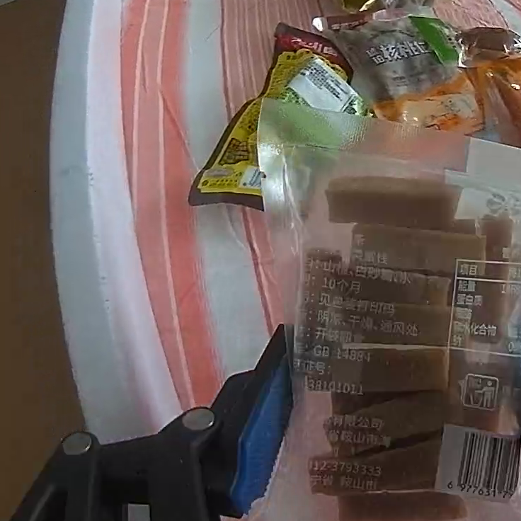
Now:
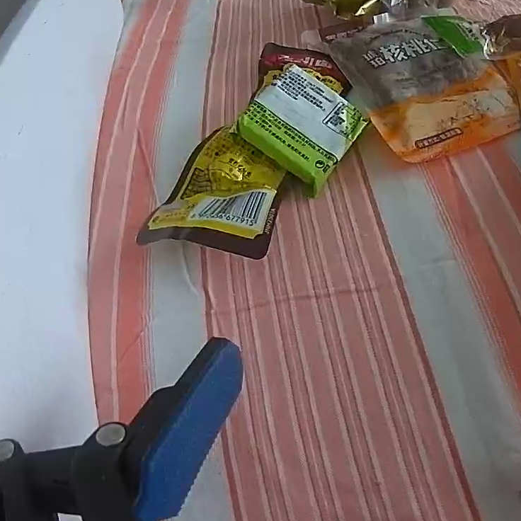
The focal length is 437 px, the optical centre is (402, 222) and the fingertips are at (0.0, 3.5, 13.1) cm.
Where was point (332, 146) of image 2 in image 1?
[348, 134]
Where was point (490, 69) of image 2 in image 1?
[463, 75]
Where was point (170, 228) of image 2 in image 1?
[221, 193]
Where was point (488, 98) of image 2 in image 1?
[460, 100]
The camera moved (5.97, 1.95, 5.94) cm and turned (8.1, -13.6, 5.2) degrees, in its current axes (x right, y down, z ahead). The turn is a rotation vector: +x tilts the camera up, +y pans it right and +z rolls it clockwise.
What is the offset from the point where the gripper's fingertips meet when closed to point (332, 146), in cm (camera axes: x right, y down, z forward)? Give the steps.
Match in image 1: (348, 134)
Lens distortion: small
Without the rotation = (348, 134) rotated by (-8.1, 13.6, -5.2) degrees = (447, 198)
Shift in x = 447 - 332 = 115 px
Pixels from centre = 447 - 402 = 45 px
Depth = (focal length * move right - pixels from centre * move ahead) / shift = (437 * 5.97 - 45 * 5.94) / 115 = (2608.89 - 267.3) / 115 = 2341.59 / 115 = 20.4 cm
Right of the camera = (x - centre x) * depth / focal length = (332 - 402) * 20.4 / 437 = -3.3 cm
Down from the camera = (y - centre y) * depth / focal length = (146 - 222) * 20.4 / 437 = -3.5 cm
From the fingertips = (right, down, depth) - fingertips = (-3.3, -3.5, 20.4) - (0.0, 3.5, 13.1) = (-3.3, -7.0, 7.3) cm
Between the fingers? no
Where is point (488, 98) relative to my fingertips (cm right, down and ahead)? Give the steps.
Match in image 1: (460, 100)
Lens distortion: small
Without the rotation = (460, 100) rotated by (-8.1, 13.6, -5.2) degrees = (558, 150)
Shift in x = 558 - 488 = 70 px
Pixels from centre = 558 - 402 = 156 px
Depth = (focal length * move right - pixels from centre * move ahead) / shift = (437 * 5.97 - 156 * 5.94) / 70 = (2608.89 - 926.64) / 70 = 1682.25 / 70 = 24.0 cm
Right of the camera: about 5.0 cm
Down from the camera: about -7.2 cm
From the fingertips = (right, down, depth) - fingertips = (5.0, -7.2, 24.0) - (0.0, 3.5, 13.1) = (5.0, -10.7, 10.9) cm
Between the fingers? no
